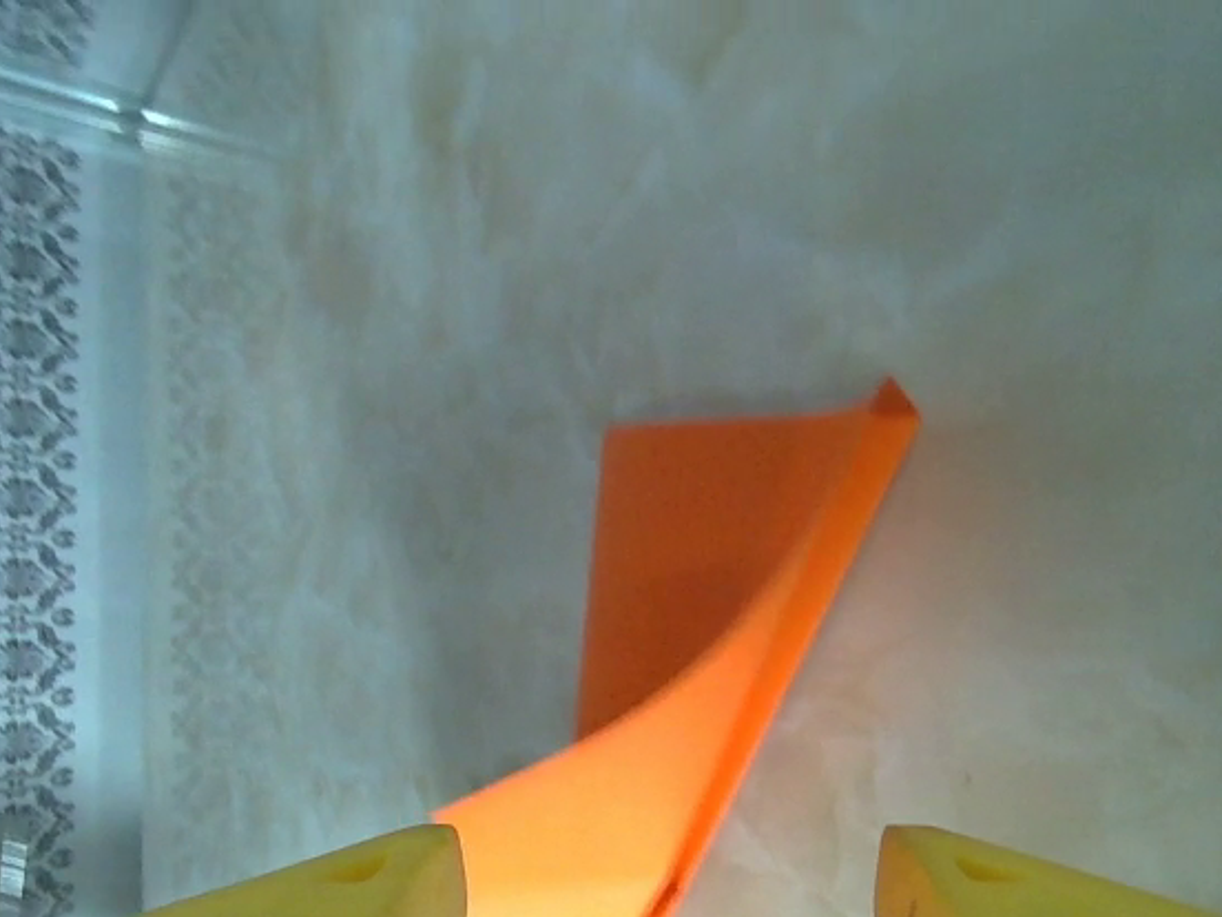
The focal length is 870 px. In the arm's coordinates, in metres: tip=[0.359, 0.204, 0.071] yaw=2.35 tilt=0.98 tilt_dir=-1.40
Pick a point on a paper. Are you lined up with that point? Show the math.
Paper: pixel (711, 577)
Going straight down, the gripper lands at: (983, 782)
Gap right in the image ≈ -0.057 m
Gap up in the image ≈ 0.031 m
Image right, in the arm's axes = (cos(yaw), sin(yaw)) = (cos(2.35), sin(2.35)) = (-0.703, 0.711)
Image up, in the arm's axes = (-sin(yaw), cos(yaw)) = (-0.711, -0.703)
Move = gap right * image right + gap up * image up = -0.057 * (-0.703, 0.711) + 0.031 * (-0.711, -0.703) = (0.018, -0.062) m
Target = tip + move = (0.359, 0.204) + (0.018, -0.062) = (0.377, 0.142) m
Distance to move = sqrt(0.018^2 + (-0.062)^2) = 0.065 m
Lined up (within 0.02 m)? 0.065 >= 0.02, so no
